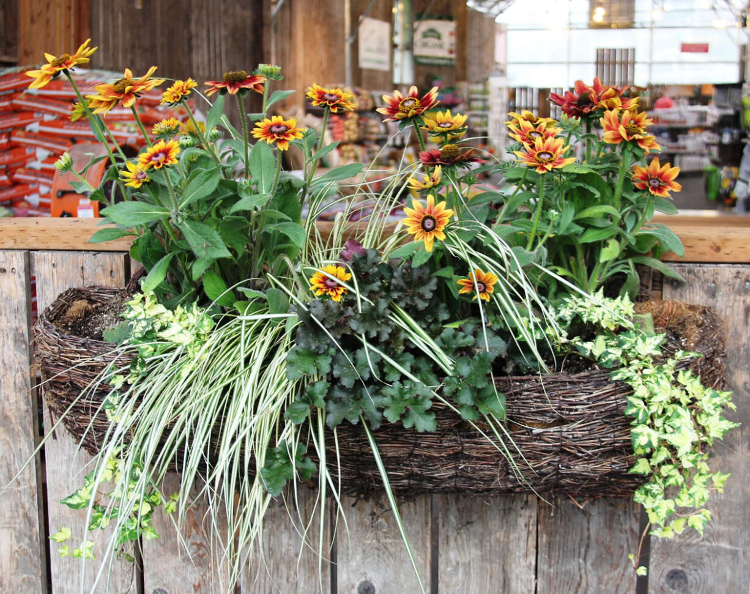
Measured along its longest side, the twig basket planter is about eighty-seven centimetres.
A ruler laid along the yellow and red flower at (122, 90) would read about ten centimetres.
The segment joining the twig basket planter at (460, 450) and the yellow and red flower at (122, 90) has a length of sixty-four centimetres.
